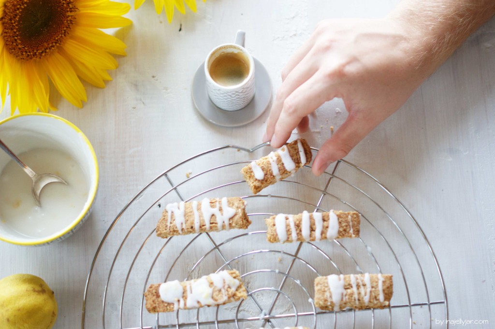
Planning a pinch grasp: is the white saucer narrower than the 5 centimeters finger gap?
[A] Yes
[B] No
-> B
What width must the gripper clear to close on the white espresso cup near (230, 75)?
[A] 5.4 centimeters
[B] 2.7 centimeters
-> A
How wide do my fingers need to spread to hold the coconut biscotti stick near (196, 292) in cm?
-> 2.9 centimeters
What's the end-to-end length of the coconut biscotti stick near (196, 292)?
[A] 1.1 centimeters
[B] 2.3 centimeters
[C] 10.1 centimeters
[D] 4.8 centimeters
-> C
